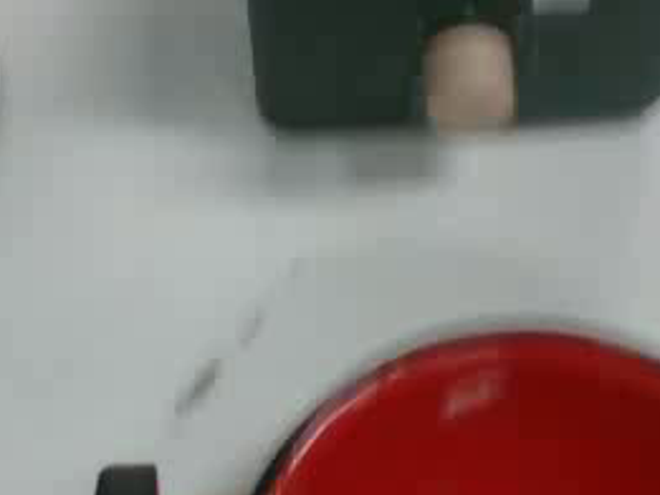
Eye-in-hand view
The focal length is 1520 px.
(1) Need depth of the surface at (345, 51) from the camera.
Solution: Its depth is about 0.461 meters.
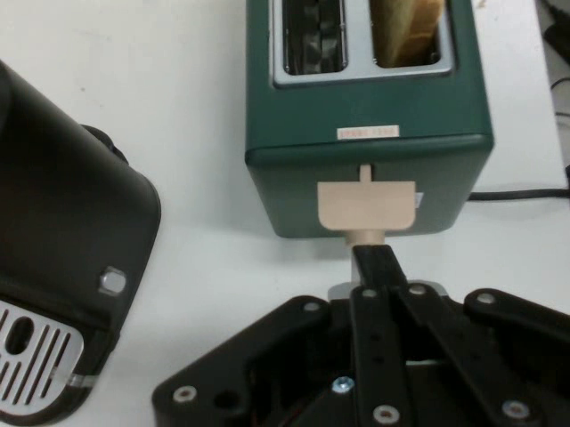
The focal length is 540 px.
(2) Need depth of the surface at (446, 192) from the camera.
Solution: Its depth is about 0.316 meters.
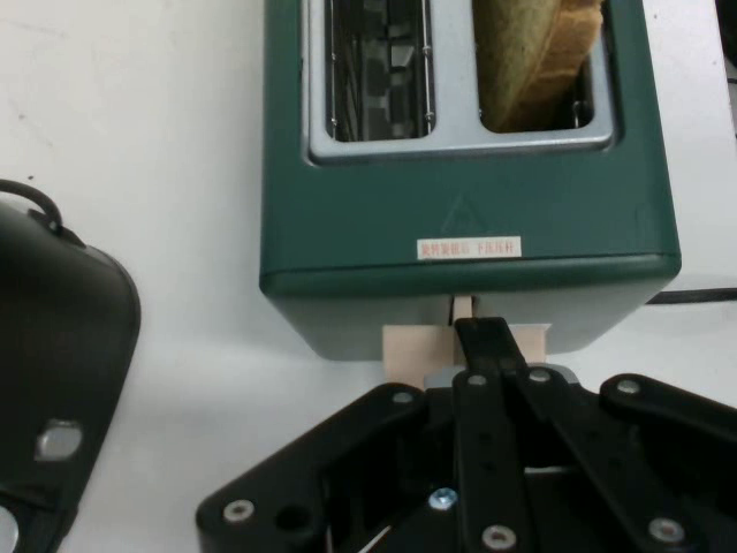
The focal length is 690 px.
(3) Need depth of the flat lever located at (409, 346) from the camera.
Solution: Its depth is about 0.217 meters.
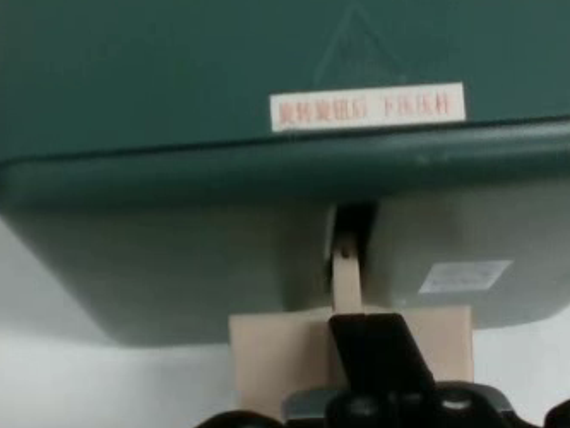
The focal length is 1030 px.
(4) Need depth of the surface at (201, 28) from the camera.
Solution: Its depth is about 0.167 meters.
